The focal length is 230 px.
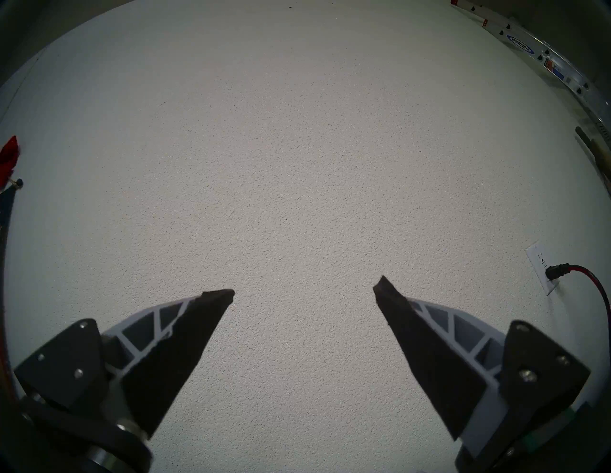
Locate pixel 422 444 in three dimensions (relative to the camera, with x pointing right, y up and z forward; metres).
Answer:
(0.179, -0.317, 0.275)

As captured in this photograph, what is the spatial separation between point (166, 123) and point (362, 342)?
0.593 meters

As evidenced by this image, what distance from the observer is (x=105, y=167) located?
1.416 feet

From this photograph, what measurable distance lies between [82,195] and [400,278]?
633mm

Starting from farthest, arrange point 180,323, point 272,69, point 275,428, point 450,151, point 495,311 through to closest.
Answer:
1. point 272,69
2. point 450,151
3. point 495,311
4. point 275,428
5. point 180,323

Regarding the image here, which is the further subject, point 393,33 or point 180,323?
point 393,33

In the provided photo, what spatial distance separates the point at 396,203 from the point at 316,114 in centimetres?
27.9

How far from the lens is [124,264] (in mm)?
356

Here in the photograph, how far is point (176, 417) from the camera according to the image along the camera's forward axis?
27.4 centimetres

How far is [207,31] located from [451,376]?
1024 mm

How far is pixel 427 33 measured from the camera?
821 mm

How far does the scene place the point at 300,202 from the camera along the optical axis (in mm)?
428

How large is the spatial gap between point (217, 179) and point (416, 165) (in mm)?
418

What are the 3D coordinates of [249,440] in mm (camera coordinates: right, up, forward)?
(-71, -283, 271)

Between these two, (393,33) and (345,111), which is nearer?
(345,111)

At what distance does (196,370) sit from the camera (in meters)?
0.303

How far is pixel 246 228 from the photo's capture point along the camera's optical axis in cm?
40.0

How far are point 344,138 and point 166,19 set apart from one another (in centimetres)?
95.7

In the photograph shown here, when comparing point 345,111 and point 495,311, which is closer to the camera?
point 495,311

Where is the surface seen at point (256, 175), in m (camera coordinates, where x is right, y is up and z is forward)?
(-0.089, 0.110, 0.446)

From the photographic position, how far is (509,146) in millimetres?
554

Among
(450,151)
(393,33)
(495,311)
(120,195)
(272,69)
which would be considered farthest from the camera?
(393,33)

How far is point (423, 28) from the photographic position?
83.7cm
